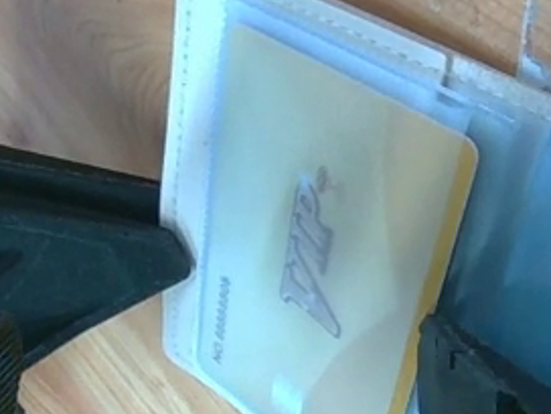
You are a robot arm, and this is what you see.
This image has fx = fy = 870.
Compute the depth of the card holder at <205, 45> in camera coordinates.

16.5 centimeters

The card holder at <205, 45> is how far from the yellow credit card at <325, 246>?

4.4 centimeters

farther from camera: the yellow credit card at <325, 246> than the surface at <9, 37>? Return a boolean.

false

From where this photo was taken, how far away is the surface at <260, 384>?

18.4 centimeters

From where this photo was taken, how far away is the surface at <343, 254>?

15.5 centimeters

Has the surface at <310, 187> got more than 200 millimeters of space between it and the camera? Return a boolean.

false

